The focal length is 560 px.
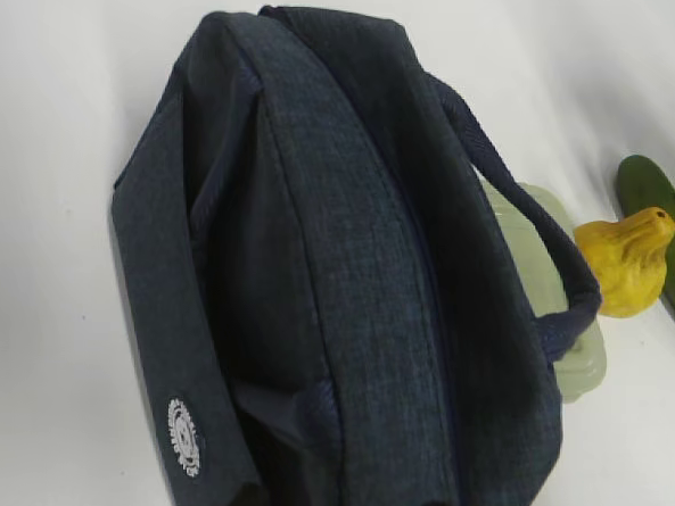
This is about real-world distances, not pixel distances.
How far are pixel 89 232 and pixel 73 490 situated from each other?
0.495ft

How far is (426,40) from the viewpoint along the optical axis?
0.462 m

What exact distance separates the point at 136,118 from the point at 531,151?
314 millimetres

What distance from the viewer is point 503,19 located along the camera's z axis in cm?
49.2

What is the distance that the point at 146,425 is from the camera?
33.9 centimetres

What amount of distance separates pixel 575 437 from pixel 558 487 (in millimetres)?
35

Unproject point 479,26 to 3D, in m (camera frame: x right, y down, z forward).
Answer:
(0.123, -0.197, 0.483)

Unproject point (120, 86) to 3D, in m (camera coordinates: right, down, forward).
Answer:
(-0.146, -0.112, 0.373)

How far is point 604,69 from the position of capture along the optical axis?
517 millimetres

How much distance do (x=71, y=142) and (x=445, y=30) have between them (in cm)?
30.9

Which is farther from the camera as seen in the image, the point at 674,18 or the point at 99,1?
the point at 674,18

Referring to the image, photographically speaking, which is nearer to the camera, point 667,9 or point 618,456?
point 618,456

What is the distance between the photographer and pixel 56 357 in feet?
1.096

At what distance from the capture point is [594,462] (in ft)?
1.271

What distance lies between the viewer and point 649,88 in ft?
1.737

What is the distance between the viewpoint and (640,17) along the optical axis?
548mm

